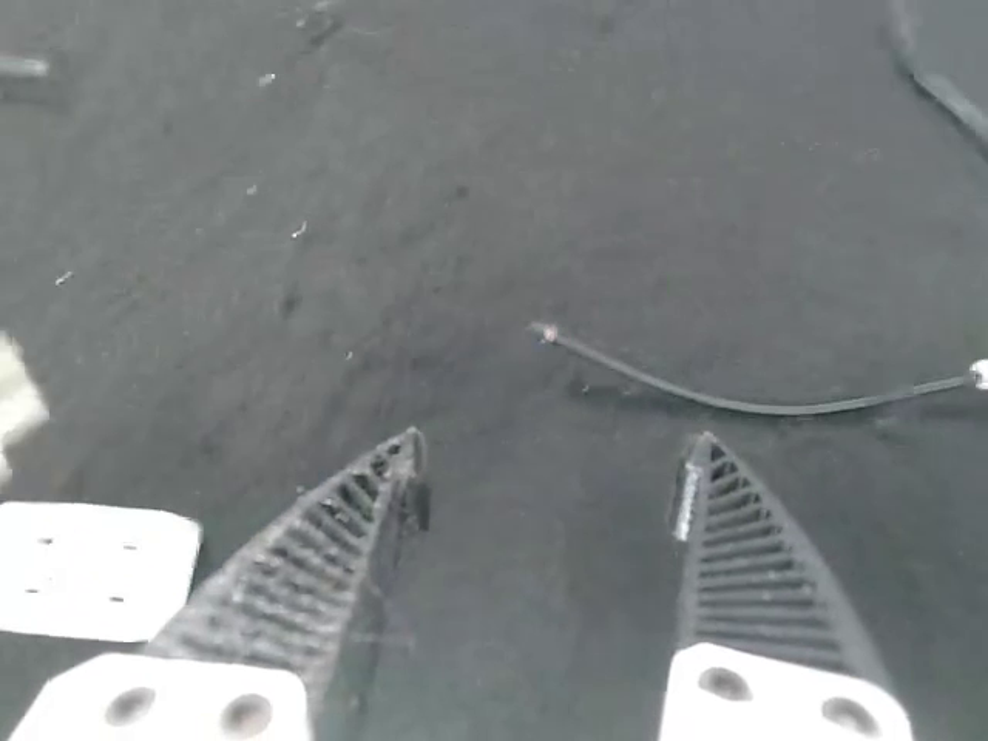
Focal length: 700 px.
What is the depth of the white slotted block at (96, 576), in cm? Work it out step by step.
Real size ~ 3.3 cm
Endpoints: (91, 640), (102, 505)
Apparent size = sqrt((102 - 91)**2 + (640 - 505)**2) = 135 px
Distance = focal length * real size / apparent size = 700 * 3.3 / 135 = 17.1 cm
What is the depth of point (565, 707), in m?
0.177
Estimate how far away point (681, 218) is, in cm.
22.4
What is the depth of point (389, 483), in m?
0.114
